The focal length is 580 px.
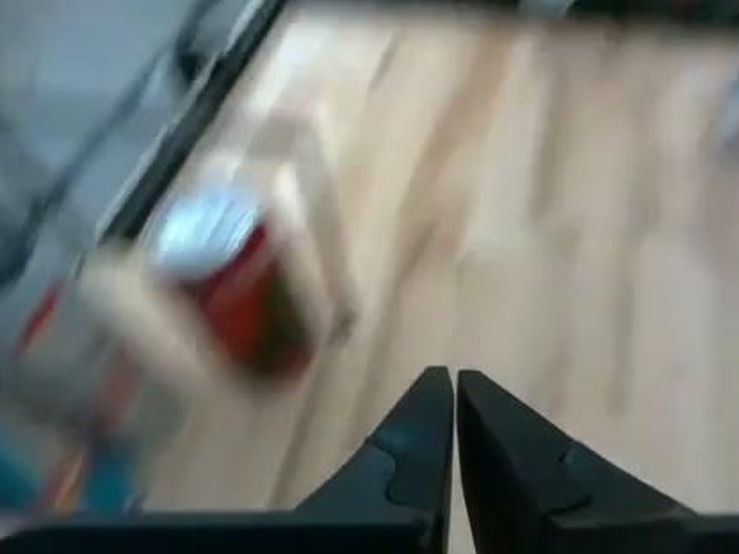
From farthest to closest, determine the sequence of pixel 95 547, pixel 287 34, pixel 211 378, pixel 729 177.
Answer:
pixel 287 34 → pixel 729 177 → pixel 211 378 → pixel 95 547

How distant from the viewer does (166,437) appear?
0.34 meters

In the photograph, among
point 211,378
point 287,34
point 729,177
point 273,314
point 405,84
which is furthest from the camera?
point 287,34

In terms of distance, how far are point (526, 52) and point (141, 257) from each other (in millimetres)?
423

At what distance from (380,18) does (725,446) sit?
53.9 cm

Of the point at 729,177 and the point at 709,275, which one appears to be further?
the point at 729,177

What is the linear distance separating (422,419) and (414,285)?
1.184 ft

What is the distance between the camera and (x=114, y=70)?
210.9cm

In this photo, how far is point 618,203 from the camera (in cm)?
46.2

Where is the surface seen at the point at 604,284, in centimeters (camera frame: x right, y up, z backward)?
(17.5, -0.5, -42.0)

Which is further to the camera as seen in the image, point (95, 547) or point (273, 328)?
point (273, 328)

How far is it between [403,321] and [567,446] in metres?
0.35

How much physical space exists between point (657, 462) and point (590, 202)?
21.5 centimetres

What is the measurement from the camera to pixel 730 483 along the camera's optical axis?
329 millimetres

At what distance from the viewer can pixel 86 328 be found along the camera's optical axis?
0.26m

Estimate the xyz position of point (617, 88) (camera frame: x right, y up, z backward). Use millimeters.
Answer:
(238, 181, -543)

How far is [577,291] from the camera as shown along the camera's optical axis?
419mm

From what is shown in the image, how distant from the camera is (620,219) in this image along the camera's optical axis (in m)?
0.45

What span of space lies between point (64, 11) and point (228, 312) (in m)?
2.63

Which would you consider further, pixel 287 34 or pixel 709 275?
pixel 287 34

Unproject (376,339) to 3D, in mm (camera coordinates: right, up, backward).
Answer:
(6, -45, -417)

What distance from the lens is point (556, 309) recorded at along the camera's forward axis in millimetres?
412

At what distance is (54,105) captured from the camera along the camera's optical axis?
2028 millimetres
